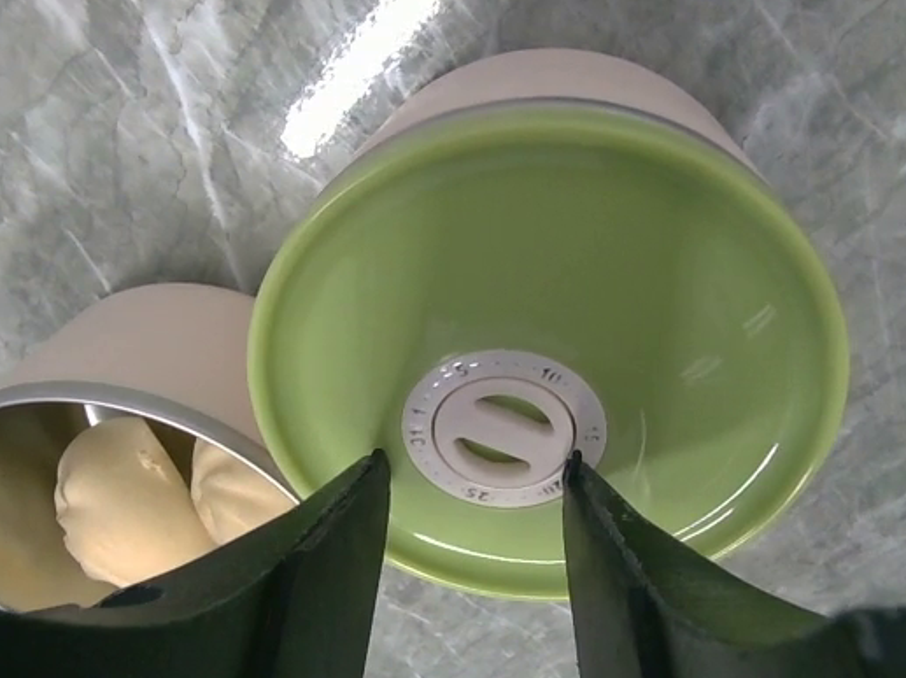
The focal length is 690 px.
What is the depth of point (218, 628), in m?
0.063
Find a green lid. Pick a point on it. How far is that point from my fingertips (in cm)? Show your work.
Where the fingertips would meet: pixel (475, 473), depth ≈ 14.9 cm
Green lid: pixel (584, 237), depth ≈ 11.3 cm
Forward = object depth - fingertip depth = 11.3 - 14.9 = -3.6 cm
Right of the fingertips ≈ 1.9 cm
Down from the fingertips ≈ -4.3 cm
Distance = √(forward² + right² + down²) = √((-3.6)² + 1.9² + (-4.3)²) = 5.9 cm
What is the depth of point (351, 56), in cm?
16.7
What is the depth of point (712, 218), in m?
0.111
